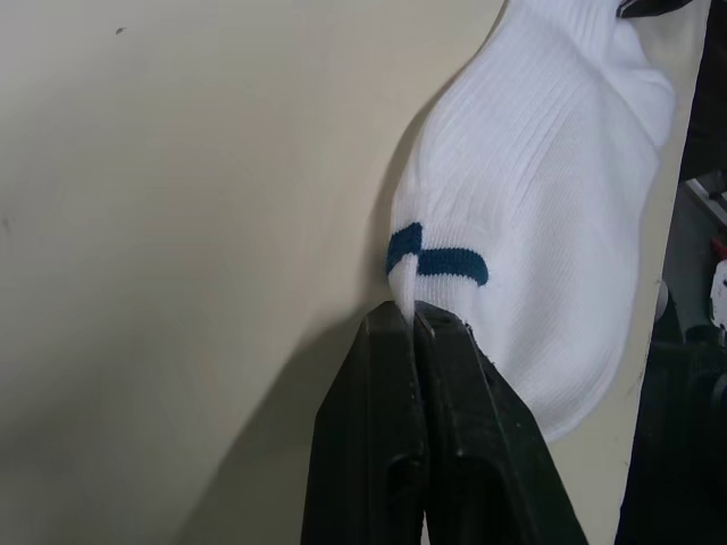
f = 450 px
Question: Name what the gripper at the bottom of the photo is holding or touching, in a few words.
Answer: A white sock

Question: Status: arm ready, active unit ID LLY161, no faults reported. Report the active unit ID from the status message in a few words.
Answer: LLY161

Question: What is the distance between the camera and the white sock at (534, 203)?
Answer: 122 mm, roughly.

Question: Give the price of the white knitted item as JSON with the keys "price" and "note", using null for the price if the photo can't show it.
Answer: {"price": null, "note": "The price can't be told from the photo."}

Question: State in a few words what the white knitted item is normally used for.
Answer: Wearing on a foot

